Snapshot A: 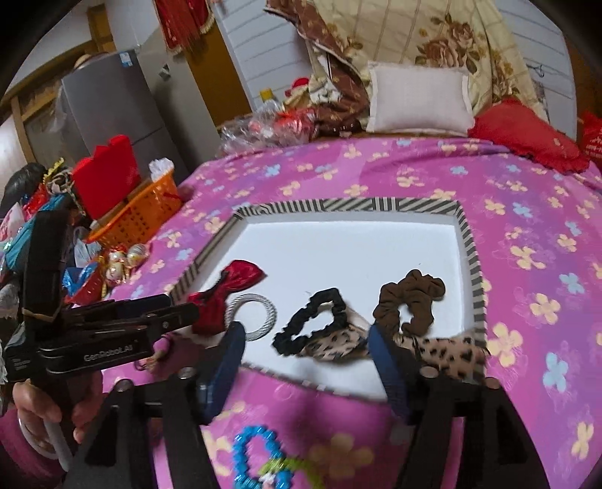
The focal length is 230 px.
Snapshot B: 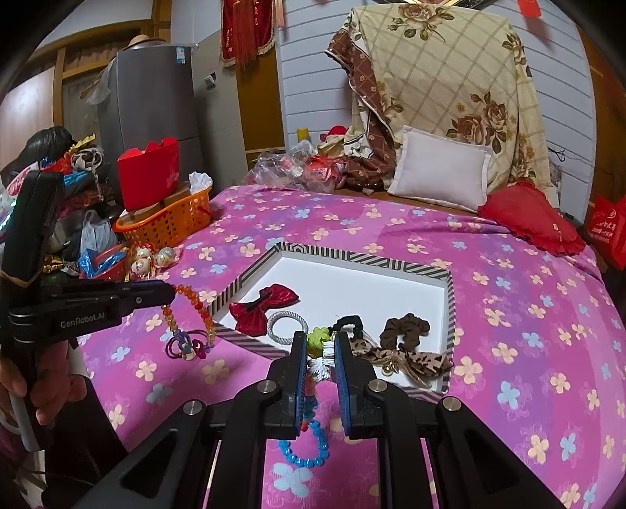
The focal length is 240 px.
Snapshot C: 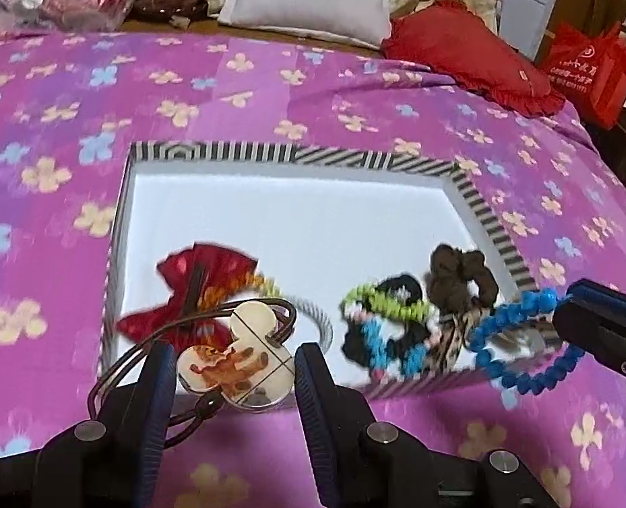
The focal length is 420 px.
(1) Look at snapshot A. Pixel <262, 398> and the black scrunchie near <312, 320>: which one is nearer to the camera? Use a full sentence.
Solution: Between pixel <262, 398> and the black scrunchie near <312, 320>, the one that comes first in depth is pixel <262, 398>.
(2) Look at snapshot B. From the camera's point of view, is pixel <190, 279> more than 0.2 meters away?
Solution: yes
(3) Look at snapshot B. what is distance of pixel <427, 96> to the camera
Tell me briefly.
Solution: Measured from the camera, pixel <427, 96> is 0.736 meters away.
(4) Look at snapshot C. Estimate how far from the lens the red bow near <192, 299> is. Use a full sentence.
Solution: The camera is separated from the red bow near <192, 299> by 0.251 meters.
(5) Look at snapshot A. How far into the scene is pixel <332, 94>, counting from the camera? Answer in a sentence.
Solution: The distance from the camera to pixel <332, 94> comes out to 0.740 meters.
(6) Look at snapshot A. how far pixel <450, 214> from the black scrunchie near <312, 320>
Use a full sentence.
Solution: The straight-line distance between pixel <450, 214> and the black scrunchie near <312, 320> is 0.209 meters.
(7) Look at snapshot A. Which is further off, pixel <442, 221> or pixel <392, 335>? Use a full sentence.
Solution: Of pixel <442, 221> and pixel <392, 335>, the more remote from the camera is pixel <442, 221>.
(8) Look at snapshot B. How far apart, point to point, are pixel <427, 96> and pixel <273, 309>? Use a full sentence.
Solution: The vector from pixel <427, 96> to pixel <273, 309> has a length of 1.058 meters.
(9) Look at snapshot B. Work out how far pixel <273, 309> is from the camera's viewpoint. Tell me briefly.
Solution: Measured from the camera, pixel <273, 309> is 0.370 meters away.
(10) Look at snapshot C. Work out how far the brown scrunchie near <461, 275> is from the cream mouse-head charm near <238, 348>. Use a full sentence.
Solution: The estimated distance from the cream mouse-head charm near <238, 348> to the brown scrunchie near <461, 275> is 0.244 meters.
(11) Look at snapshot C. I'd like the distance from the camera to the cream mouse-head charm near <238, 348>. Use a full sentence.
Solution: Along the camera's viewing axis, the cream mouse-head charm near <238, 348> is 0.124 meters out.
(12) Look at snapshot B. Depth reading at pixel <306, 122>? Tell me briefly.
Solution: Pixel <306, 122> lies at roughly 1.160 meters from the camera.
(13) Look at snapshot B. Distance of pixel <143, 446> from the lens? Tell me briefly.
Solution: Pixel <143, 446> appears at a camera distance of 0.042 meters.
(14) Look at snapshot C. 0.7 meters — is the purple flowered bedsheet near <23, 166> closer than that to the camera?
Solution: yes
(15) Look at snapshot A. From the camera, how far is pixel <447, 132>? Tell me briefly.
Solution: The image puts pixel <447, 132> at a depth of 0.572 meters.
